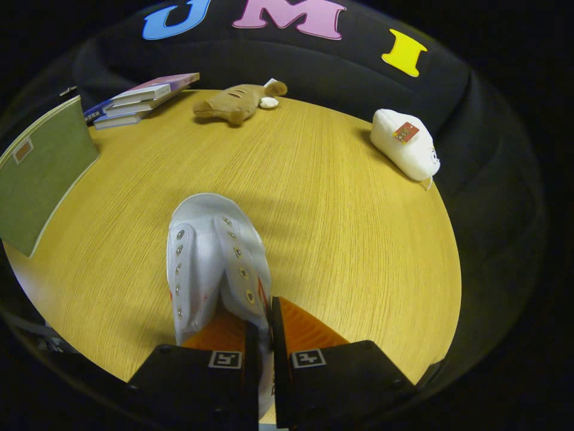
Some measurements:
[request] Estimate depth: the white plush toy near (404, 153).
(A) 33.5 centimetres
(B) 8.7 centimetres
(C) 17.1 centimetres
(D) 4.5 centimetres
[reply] (A)
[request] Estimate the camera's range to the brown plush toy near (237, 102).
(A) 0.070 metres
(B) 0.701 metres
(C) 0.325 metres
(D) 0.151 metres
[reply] (C)
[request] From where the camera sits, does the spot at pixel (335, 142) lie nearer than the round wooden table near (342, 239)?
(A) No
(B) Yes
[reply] (A)
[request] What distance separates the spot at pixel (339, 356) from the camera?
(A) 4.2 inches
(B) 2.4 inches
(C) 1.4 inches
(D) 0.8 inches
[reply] (B)
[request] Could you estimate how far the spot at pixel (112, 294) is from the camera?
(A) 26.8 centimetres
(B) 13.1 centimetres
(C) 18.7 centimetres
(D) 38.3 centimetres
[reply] (B)
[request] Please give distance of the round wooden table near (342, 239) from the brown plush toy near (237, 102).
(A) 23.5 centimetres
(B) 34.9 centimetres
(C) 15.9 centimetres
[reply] (B)
